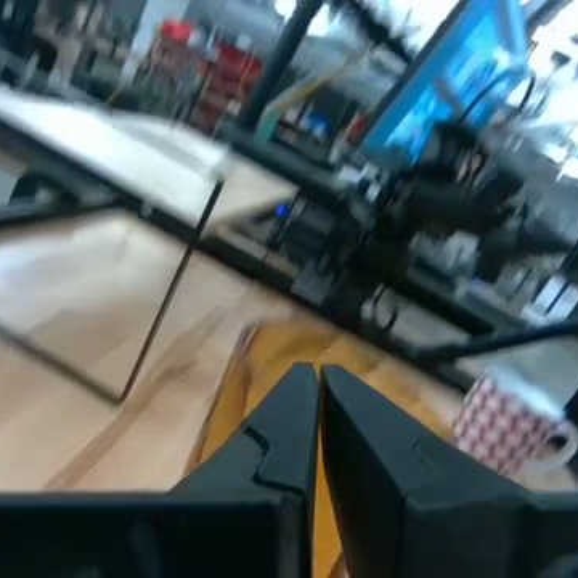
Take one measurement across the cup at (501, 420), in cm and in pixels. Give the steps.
True size ≈ 11.8 cm
Opposite edges: (465, 397), (566, 460)
Size in pixels = √((566 − 465)² + (460 − 397)²) = 119 px
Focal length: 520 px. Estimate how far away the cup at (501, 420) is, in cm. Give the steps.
Depth = focal length × true size ÷ size in pixels = 520 × 11.8 ÷ 119 = 51.6 cm
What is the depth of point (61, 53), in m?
4.248
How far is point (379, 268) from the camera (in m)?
0.774
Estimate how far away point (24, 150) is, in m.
0.373
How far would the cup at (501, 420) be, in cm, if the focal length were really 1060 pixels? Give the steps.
Depth = focal length × true size ÷ size in pixels = 1060 × 11.8 ÷ 119 = 105.1 cm
